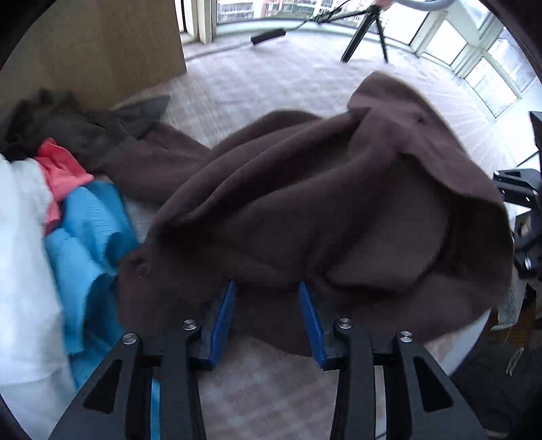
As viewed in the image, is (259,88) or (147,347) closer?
(147,347)

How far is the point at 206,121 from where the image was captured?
0.785 ft

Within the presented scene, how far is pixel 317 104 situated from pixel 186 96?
19.7cm

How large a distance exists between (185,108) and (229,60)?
0.149m

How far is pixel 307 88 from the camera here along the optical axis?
0.282m

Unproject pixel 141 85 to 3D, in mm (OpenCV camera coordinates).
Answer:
(-203, -233, 234)

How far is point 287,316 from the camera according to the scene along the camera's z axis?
144 mm

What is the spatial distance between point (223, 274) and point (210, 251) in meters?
0.018

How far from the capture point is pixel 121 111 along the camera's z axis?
0.747 ft

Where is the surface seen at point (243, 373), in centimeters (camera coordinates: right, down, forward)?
(-2.3, 14.4, 17.1)

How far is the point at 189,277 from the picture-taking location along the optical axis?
0.141 m

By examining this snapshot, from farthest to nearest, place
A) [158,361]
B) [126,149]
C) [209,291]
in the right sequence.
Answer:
1. [126,149]
2. [209,291]
3. [158,361]

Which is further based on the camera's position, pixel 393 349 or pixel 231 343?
pixel 231 343

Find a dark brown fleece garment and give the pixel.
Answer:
(322, 202)

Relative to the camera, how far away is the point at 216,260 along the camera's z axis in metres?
0.140

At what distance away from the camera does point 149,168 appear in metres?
0.198

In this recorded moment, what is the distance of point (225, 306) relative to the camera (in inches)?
3.59

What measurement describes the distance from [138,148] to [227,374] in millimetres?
271
